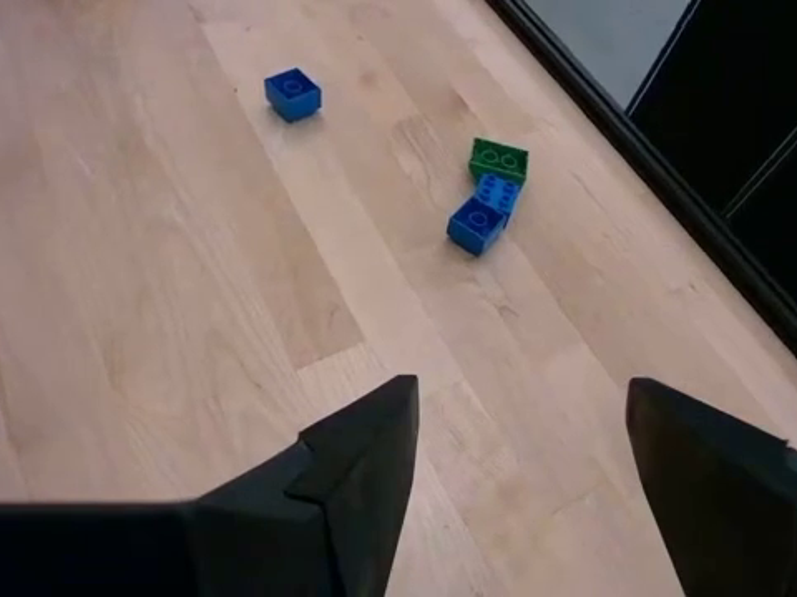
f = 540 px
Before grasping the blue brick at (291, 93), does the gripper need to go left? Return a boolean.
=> True
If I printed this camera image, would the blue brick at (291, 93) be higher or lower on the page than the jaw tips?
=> Higher
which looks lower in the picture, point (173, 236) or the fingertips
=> The fingertips
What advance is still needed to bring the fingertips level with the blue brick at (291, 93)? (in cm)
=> 35.9
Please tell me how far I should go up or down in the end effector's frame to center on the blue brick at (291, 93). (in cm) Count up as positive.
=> 6.2
